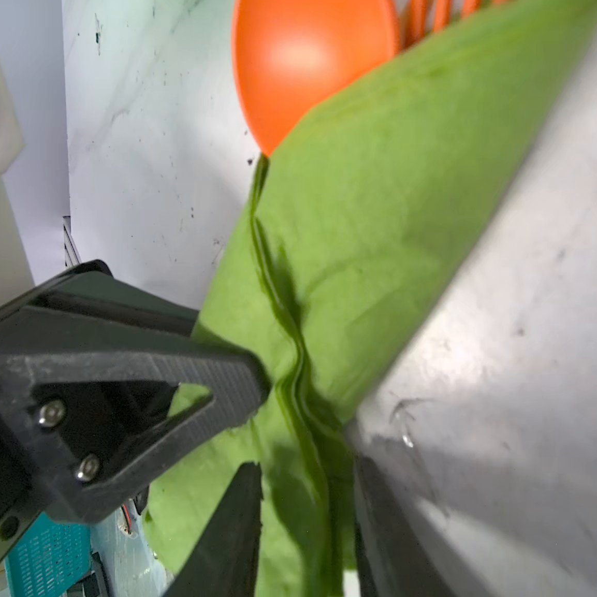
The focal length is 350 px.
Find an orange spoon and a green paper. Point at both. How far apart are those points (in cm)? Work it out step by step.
Orange spoon: at (315, 28), depth ≈ 6.9 cm
Green paper: at (377, 192), depth ≈ 6.4 cm
Offset across the image ≈ 3.4 cm
Depth offset = 6.9 - 6.4 = 0.5 cm
Total distance = sqrt(offset across the image^2 + depth offset^2) = sqrt(3.4^2 + 0.5^2) = 3.4 cm
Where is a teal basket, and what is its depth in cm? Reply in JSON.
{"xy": [49, 556], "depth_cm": 54.0}
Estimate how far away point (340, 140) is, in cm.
6.6
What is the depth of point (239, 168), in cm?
13.0
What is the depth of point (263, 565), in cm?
9.6
